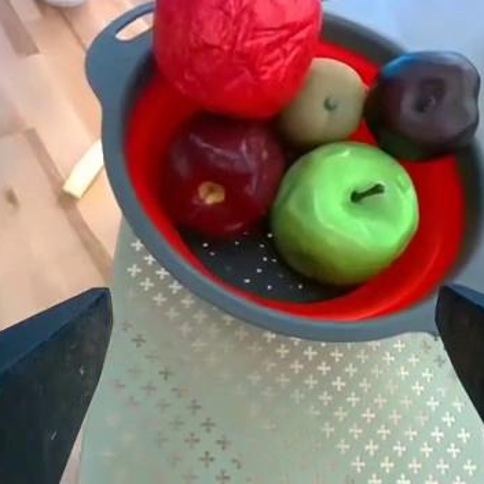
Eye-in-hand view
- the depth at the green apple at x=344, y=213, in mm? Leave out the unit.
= 220
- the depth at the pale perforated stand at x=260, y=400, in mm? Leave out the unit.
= 238
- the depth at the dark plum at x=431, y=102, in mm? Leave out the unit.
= 215
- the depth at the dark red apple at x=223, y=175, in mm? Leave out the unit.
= 217
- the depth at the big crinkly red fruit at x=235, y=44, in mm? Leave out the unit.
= 183
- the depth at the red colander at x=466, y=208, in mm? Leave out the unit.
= 236
